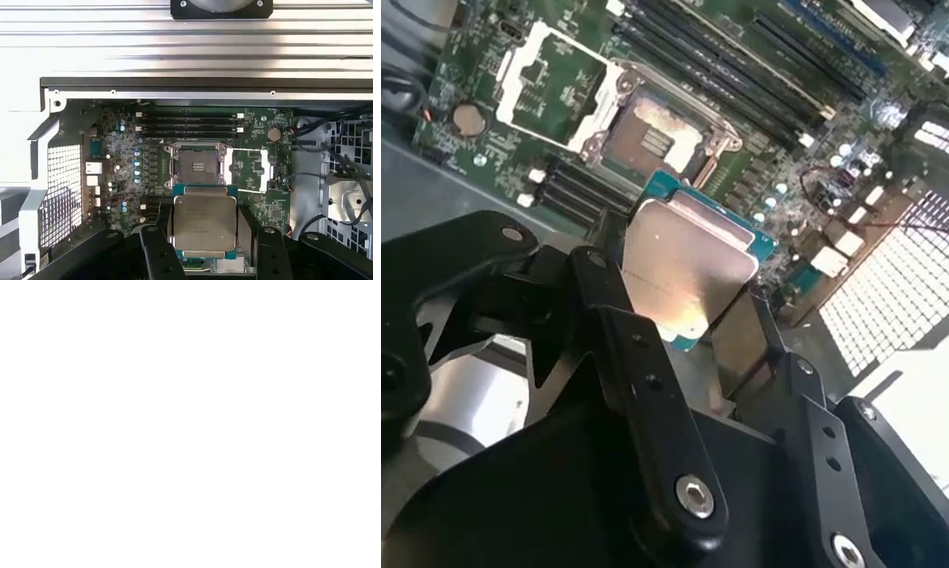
Depth estimate for the spot at pixel (133,203), please. Report lengths in cm. Leave out the unit.
Answer:
35.5
Say which is more distant from the camera: the spot at pixel (64,142) or the motherboard seen at (262,204).
Answer:
motherboard seen at (262,204)
Which one is more in the foreground, the spot at pixel (317,173) or the spot at pixel (168,210)?
Answer:
spot at pixel (168,210)
What's the length of the vector from the motherboard seen at (262,204) to the spot at pixel (22,158)? Report lengths in cm. Leave out the unit.
Answer:
39.8
what depth is the spot at pixel (109,65) at
Report lengths in cm. Leave out the unit.
Answer:
19.6
Is the spot at pixel (358,25) in excess of 40 cm from the lens?
Answer:
No.
90 cm — is the spot at pixel (22,158) closer than that to the camera?
Answer:
Yes.
